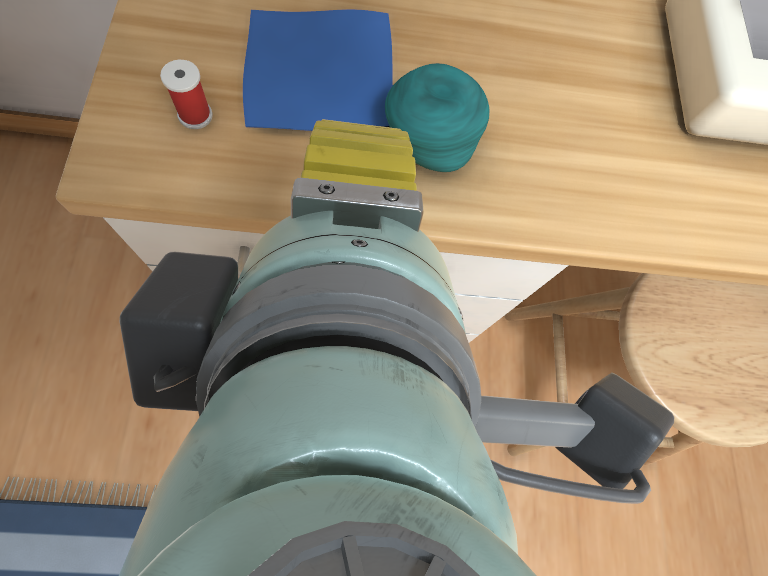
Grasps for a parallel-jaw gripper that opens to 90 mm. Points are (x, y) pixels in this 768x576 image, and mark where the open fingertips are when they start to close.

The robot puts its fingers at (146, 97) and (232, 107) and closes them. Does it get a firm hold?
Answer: Yes

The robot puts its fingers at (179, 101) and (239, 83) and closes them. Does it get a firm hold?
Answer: No

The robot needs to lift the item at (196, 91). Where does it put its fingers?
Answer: [[158, 110], [221, 94]]

